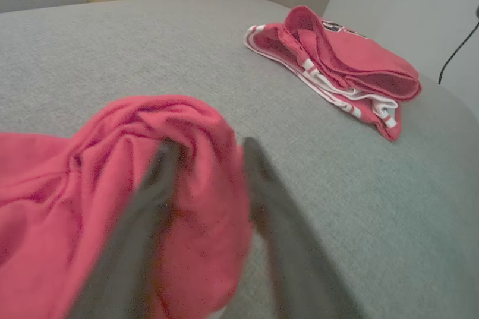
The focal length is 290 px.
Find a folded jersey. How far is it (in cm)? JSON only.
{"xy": [351, 56], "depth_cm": 27.3}
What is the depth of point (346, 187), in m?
0.207
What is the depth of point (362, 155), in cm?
24.0
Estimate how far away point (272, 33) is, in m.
0.304
